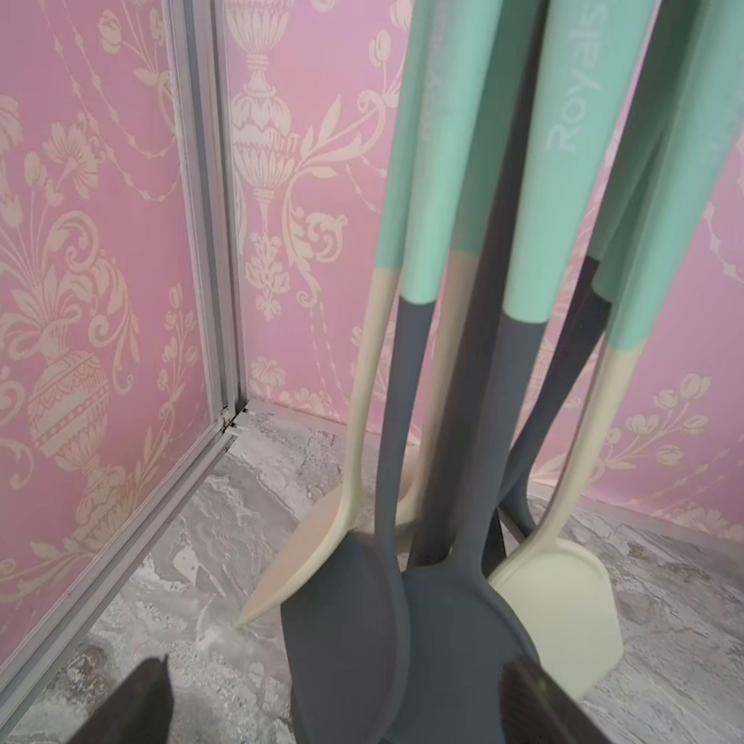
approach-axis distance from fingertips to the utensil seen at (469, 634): 77 millimetres.
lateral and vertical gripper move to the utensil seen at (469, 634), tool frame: 57 millimetres to the right / 84 millimetres down.
